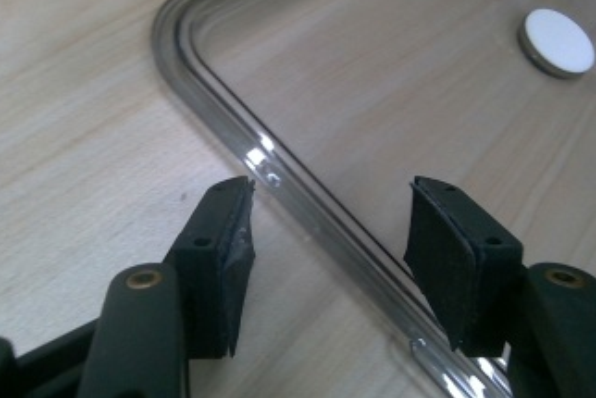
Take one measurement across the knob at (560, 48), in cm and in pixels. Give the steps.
Actual size: about 3.6 cm
Edge pixels: (527, 15), (584, 72)
Size in pixels = sqrt((584 - 527)^2 + (72 - 15)^2) = 81 px
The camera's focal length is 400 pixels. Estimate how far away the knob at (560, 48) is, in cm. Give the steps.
Distance from the camera = focal length * actual size / size in pixels = 400 * 3.6 / 81 = 17.8 cm
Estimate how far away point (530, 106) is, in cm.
16.5
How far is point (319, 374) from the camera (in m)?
0.104
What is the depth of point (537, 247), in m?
0.138
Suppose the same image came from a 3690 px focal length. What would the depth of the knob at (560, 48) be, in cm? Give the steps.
Distance from the camera = focal length * actual size / size in pixels = 3690 * 3.6 / 81 = 164.0 cm
